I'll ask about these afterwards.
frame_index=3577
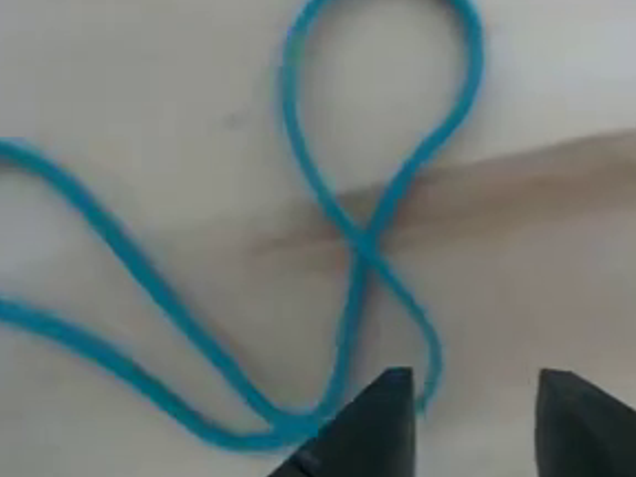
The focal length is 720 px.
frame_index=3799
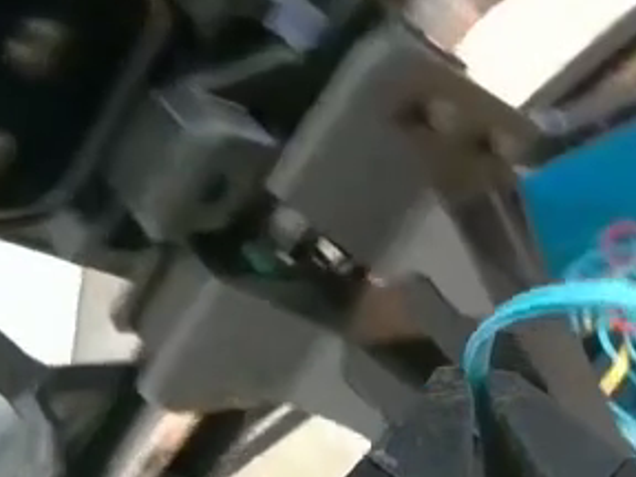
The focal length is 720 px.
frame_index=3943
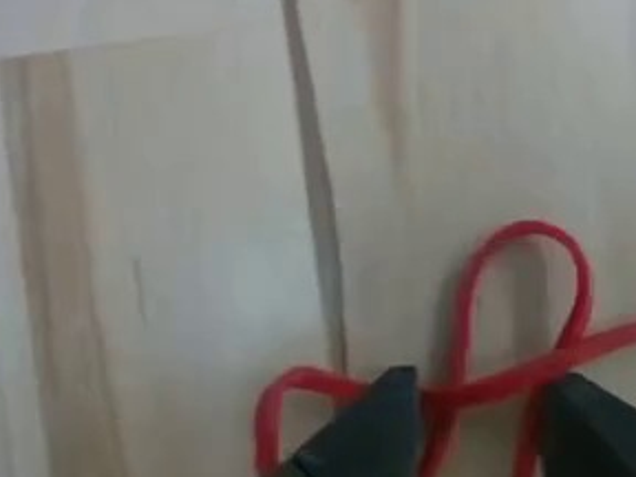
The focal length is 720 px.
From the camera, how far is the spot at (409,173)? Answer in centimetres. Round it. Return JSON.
{"estimate_cm": 9}

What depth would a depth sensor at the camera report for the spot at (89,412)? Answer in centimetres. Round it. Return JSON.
{"estimate_cm": 9}

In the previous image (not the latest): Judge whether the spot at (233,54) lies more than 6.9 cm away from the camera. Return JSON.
{"estimate": true}

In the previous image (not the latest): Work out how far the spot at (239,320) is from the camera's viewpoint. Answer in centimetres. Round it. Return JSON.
{"estimate_cm": 12}

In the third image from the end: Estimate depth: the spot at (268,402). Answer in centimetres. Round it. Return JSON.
{"estimate_cm": 12}

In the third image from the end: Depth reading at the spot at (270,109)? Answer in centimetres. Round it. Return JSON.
{"estimate_cm": 11}

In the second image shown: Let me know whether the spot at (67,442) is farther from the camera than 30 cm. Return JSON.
{"estimate": false}

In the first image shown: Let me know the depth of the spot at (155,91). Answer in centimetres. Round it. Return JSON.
{"estimate_cm": 11}

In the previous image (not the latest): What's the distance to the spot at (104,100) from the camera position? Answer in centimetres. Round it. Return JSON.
{"estimate_cm": 12}

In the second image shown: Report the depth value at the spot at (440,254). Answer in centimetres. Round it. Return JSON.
{"estimate_cm": 11}

